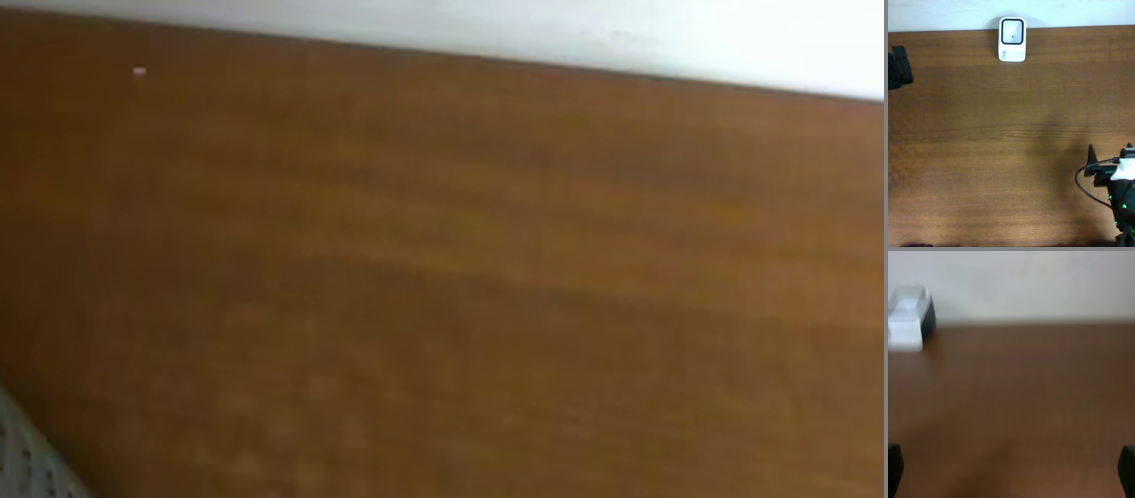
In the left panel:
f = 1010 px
Q1. Is the point at <23, 196> at less than 200 millimetres from the camera?
[a] Yes [b] No
A1. b

Q2. Is the point at <1, 11> more remote from the camera than the point at <495, 267>?
[a] Yes [b] No
A2. a

Q3. What depth does the camera see the point at <469, 328> at?
[a] 535 millimetres [b] 375 millimetres
A3. a

Q4. Give me the range from the camera to the point at <128, 165>.
[a] 373 millimetres [b] 611 millimetres
A4. b

Q5. how far apart the point at <234, 224> and the point at <1, 11>
[a] 253 millimetres [b] 166 millimetres
A5. a

Q6. Can you estimate how far the point at <128, 165> is from the point at <23, 196>?
[a] 133 millimetres [b] 64 millimetres
A6. b

Q7. how far is it the point at <789, 7> to the point at <469, 328>
[a] 162 millimetres [b] 107 millimetres [c] 246 millimetres
A7. c

